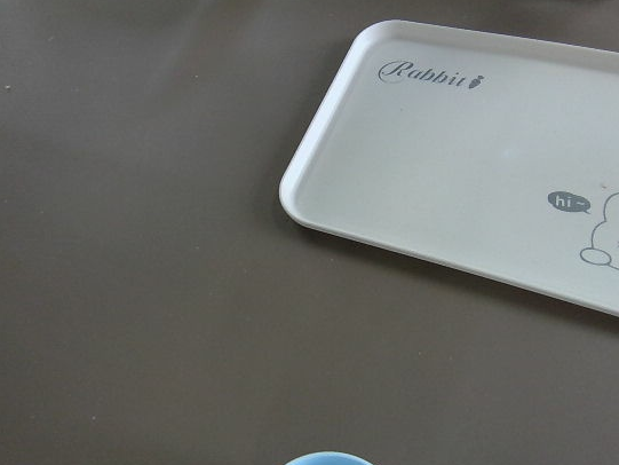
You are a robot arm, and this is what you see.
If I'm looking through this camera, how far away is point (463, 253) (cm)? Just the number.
36.2

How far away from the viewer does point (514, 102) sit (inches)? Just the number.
16.6

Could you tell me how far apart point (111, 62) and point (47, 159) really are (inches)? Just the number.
4.8

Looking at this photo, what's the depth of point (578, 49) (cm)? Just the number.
42.6

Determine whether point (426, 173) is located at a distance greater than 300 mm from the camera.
yes

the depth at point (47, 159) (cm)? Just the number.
48.0

